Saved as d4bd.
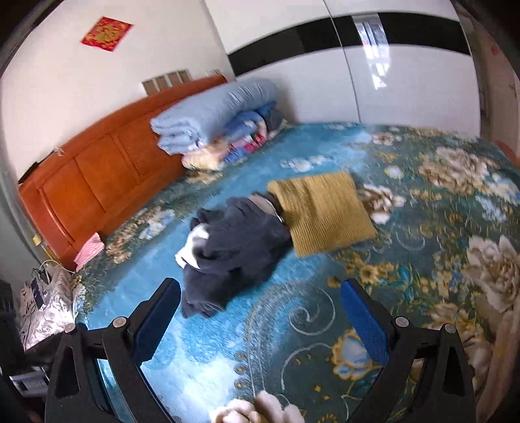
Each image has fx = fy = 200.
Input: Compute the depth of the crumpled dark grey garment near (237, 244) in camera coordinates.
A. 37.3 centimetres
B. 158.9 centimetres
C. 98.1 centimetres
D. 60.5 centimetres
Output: A.
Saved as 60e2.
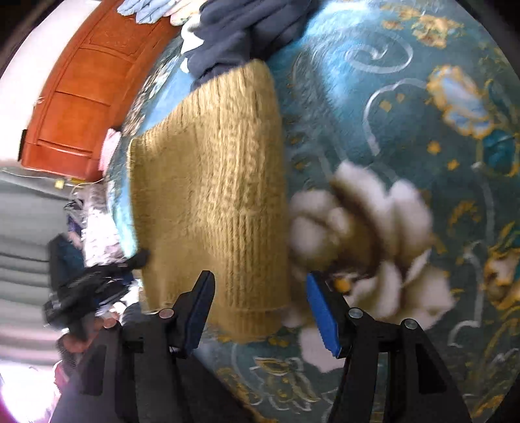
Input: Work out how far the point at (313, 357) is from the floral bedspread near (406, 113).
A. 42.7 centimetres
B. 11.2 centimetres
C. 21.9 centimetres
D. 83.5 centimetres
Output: C.
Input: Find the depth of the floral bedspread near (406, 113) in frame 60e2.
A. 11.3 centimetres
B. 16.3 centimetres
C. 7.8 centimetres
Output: A.
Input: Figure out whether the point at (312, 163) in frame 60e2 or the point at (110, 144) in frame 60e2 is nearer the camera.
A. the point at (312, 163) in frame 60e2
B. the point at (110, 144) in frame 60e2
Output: A.
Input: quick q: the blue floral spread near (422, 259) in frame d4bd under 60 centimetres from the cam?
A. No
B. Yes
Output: B.
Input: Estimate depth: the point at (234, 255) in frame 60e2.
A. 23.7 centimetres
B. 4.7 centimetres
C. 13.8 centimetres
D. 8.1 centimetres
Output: C.
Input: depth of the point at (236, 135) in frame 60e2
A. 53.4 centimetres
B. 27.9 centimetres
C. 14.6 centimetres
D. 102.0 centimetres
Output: C.
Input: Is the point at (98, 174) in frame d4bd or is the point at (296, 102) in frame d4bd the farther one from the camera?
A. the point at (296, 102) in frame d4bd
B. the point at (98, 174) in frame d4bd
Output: A.
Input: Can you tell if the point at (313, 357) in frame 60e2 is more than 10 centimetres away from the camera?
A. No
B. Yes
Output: B.
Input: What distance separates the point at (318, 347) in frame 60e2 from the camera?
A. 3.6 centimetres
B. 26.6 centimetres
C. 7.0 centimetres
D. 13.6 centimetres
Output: D.
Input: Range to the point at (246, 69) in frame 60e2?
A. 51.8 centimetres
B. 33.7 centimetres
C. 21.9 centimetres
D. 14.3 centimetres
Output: D.
